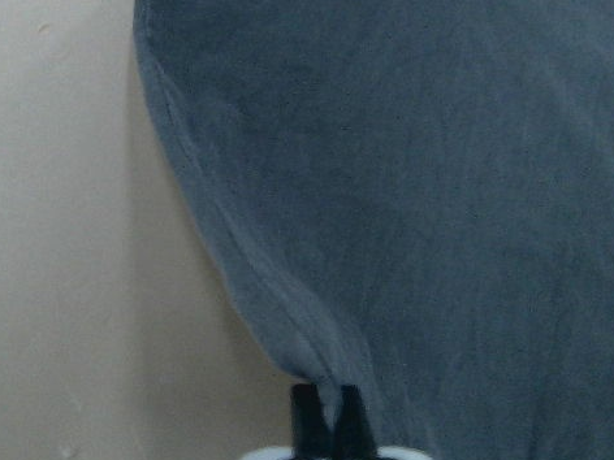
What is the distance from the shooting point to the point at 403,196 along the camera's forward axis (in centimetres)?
29.5

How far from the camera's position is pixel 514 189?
0.327 m

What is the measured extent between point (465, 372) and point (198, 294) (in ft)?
0.442

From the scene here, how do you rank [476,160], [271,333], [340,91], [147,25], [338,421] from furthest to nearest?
[476,160], [340,91], [147,25], [271,333], [338,421]

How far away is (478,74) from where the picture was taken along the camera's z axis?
1.069ft

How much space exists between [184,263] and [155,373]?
0.154ft

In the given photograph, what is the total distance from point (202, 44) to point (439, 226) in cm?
14.3

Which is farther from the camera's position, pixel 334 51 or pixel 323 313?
pixel 334 51

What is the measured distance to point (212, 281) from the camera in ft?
0.872

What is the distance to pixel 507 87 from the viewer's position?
335 millimetres

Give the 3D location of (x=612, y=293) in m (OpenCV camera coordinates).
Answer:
(0.171, 0.035, 0.349)

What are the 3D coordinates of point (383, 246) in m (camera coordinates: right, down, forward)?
(0.036, 0.008, 0.287)

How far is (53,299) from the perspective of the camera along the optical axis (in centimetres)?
23.5

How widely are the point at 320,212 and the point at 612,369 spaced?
190 mm

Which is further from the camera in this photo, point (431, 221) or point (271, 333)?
point (431, 221)

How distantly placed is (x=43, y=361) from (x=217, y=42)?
6.00 inches

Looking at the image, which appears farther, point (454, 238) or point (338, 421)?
point (454, 238)

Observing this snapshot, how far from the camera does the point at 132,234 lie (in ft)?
0.826

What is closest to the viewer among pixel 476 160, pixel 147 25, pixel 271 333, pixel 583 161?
pixel 271 333

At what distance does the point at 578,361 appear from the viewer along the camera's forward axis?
33.0 centimetres

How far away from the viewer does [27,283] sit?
231 millimetres

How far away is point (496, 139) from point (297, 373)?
207mm

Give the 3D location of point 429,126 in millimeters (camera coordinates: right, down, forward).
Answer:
(62, -52, 307)
